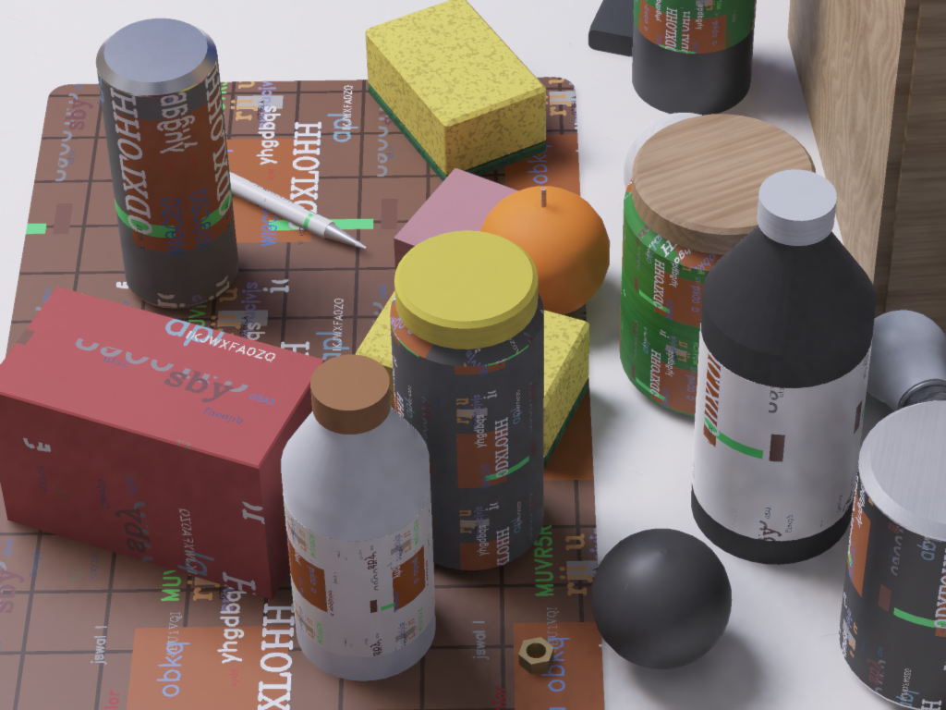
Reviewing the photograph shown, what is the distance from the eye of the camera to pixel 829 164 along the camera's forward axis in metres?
1.35

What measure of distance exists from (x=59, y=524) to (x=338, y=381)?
0.19m

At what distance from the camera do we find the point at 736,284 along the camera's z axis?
3.627 ft

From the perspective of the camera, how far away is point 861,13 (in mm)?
1245

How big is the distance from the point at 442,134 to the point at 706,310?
260 mm

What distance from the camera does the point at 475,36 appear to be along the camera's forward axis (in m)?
1.38

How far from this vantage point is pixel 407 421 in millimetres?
1131

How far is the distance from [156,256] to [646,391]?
0.23 meters

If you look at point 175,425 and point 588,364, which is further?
point 588,364

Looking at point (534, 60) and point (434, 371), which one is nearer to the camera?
point (434, 371)

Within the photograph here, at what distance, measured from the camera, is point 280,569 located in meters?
1.17

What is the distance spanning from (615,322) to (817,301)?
0.21m

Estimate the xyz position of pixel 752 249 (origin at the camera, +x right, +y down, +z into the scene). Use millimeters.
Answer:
(109, -41, 1101)

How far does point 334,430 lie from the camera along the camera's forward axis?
1061 millimetres

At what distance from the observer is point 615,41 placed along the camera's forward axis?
142.6 centimetres

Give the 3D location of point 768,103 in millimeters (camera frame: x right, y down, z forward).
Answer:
(147, -126, 1403)

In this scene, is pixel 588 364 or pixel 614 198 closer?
pixel 588 364
